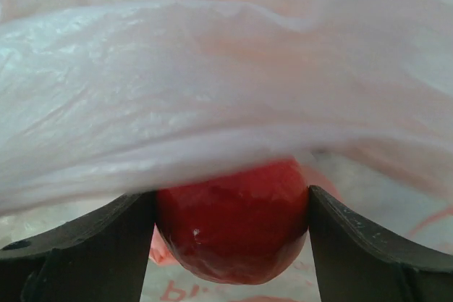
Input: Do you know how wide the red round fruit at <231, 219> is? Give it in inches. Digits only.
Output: 2.3
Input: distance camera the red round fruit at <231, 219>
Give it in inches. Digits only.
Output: 4.7
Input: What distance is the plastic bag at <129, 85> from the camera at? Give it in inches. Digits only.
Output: 8.1
